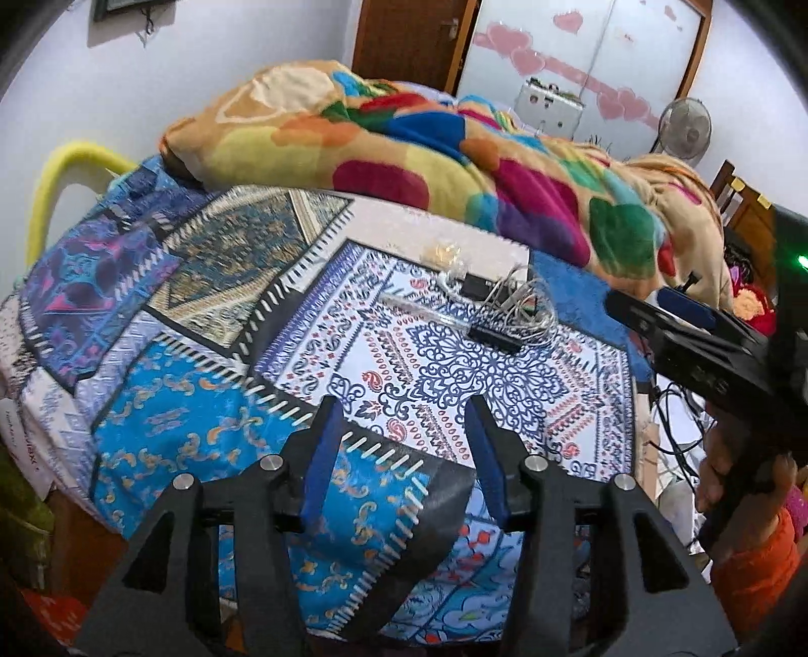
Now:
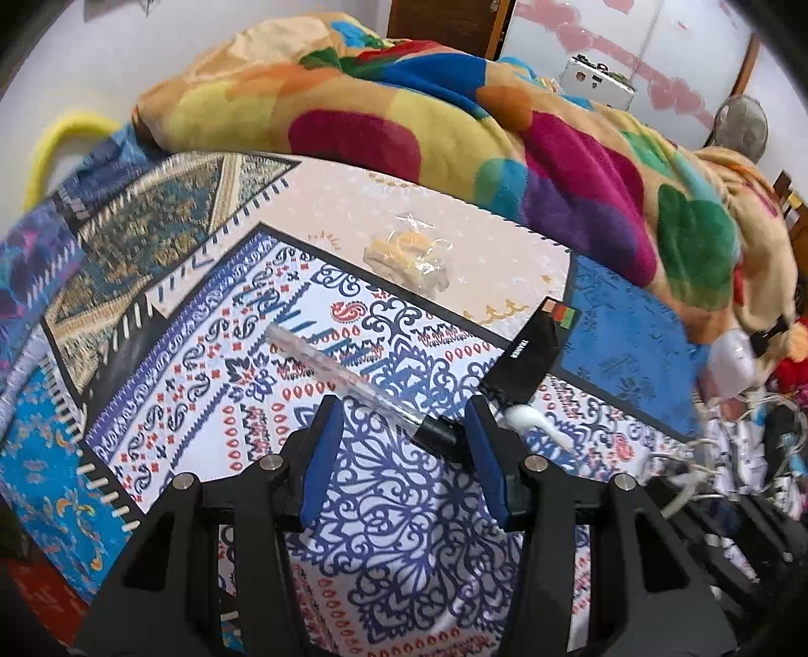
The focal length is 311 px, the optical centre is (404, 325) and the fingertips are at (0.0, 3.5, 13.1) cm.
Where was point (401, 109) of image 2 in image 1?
[413, 161]
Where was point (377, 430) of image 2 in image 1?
[449, 334]
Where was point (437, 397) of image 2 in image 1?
[473, 319]
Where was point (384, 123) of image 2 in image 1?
[404, 172]
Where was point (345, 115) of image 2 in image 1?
[376, 166]
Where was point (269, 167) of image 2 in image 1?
[332, 201]
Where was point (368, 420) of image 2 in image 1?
[444, 330]
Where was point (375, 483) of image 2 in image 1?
[455, 358]
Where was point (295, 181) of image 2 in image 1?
[357, 212]
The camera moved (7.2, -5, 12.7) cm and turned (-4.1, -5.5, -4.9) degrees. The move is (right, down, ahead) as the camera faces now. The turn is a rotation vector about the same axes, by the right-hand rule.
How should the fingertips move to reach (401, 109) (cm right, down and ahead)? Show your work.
Same point in image 1: (413, 161)
Lens distortion: too large to triangulate
Depth ≈ 24.0 cm
Right of the camera ≈ -0.3 cm
Down from the camera ≈ -20.2 cm
From the fingertips = (right, down, depth) - fingertips = (-0.3, -20.2, 24.0) - (0.0, 3.5, 13.1) = (-0.3, -23.7, 10.9) cm
Would the fingertips close on that exact spot? no
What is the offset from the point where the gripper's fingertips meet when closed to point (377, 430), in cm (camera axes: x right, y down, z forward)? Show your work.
Same point in image 1: (449, 334)
Lens distortion: small
Without the rotation = (449, 334) rotated by (4.1, 5.5, 4.9) degrees = (480, 317)
Disparity in y = 317 - 430 = -113 px
Pixels from centre = 317 - 325 = -8 px
Depth = (focal length × move down - pixels from centre × move ahead) / disparity = (311 × (-5) - (-8) × 12.7) / (-113) = (-1555 - (-101.6)) / (-113) = -1453.4 / (-113) = 12.9 cm
Right of the camera ≈ -1.2 cm
Down from the camera ≈ 4.5 cm
From the fingertips = (right, down, depth) - fingertips = (-1.2, 4.5, 12.9) - (0.0, 3.5, 13.1) = (-1.2, 1.0, -0.2) cm
Would the fingertips close on that exact spot? yes
